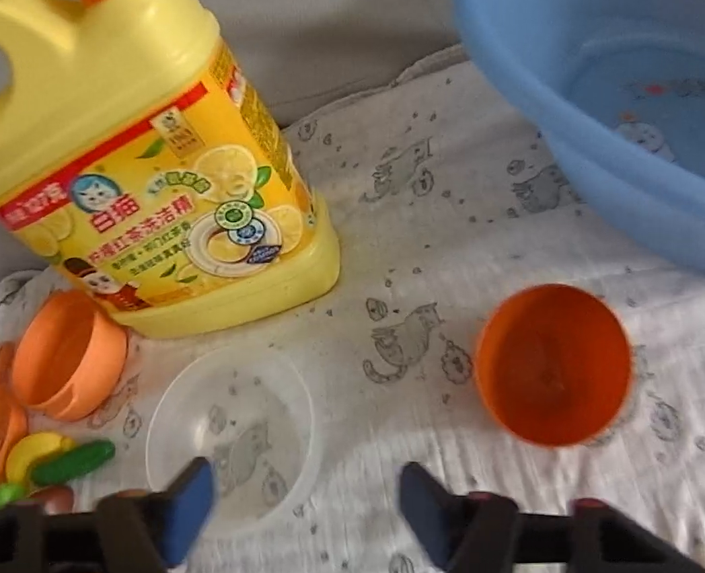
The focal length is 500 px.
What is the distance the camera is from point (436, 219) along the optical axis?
0.284 metres

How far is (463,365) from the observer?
0.754ft

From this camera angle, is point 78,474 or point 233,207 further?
point 78,474

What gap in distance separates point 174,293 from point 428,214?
0.492 feet

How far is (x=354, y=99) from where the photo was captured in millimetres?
324

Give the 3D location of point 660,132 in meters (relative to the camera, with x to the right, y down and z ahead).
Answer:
(0.190, -0.100, 0.256)

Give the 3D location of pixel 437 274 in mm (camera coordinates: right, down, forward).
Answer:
(44, -7, 260)

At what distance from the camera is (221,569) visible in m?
0.212

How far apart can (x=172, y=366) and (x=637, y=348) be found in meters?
0.261

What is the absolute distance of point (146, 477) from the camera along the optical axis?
0.256m

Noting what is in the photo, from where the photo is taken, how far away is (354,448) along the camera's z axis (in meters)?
0.227

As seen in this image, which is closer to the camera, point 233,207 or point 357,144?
point 233,207

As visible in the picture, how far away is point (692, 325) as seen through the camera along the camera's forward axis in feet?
0.656

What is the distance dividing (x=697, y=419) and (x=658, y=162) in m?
0.116

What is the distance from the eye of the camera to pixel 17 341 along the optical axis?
37.2 centimetres

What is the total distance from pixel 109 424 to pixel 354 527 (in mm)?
176

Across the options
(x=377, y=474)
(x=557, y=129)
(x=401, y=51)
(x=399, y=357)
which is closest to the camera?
(x=557, y=129)

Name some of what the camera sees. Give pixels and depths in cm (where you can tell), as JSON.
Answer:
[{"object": "blue basin", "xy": [656, 75], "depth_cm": 27.5}, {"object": "yellow detergent jug", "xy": [138, 176], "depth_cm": 19.7}, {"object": "orange cup", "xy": [552, 364], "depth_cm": 20.8}, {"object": "clear plastic bowl", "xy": [233, 438]}]
